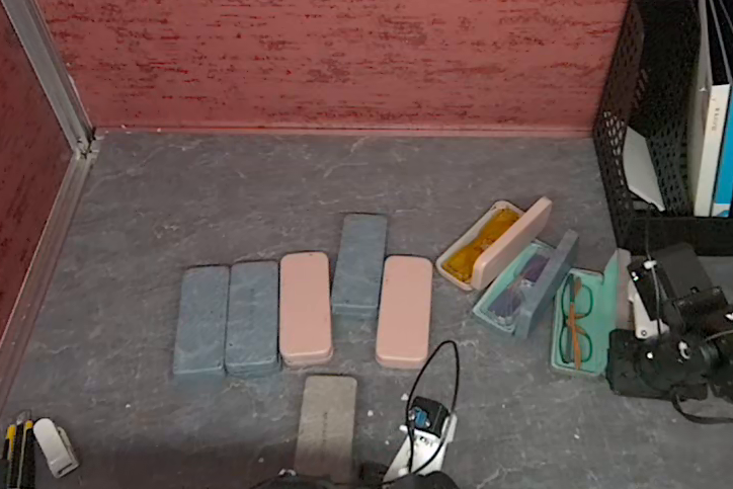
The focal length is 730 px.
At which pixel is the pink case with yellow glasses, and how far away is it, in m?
(495, 240), 0.993 m
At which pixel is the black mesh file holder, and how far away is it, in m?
(642, 135), 1.215 m
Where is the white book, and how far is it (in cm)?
(709, 114), 89.7 cm
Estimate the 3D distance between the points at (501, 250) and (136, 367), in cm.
50.6
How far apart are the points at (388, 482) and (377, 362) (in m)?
0.260
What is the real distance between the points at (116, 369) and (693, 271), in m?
0.719
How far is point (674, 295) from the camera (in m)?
0.673
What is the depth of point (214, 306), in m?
0.983
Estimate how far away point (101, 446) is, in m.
0.894
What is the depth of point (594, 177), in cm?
118.3
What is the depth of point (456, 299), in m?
1.032
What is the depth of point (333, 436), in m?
0.872
